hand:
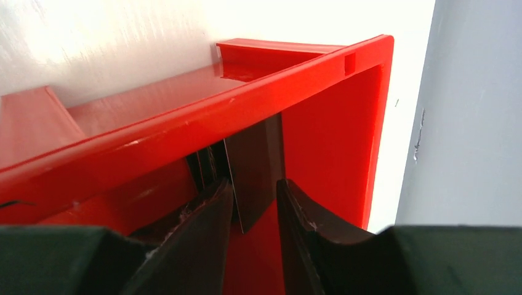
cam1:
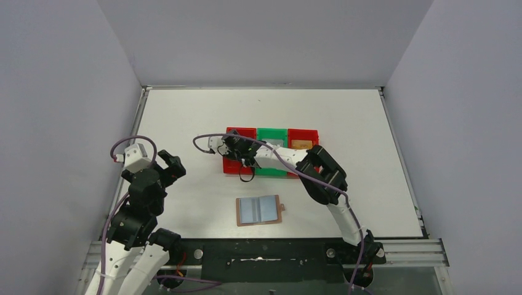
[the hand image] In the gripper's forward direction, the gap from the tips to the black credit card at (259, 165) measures 1.1cm.
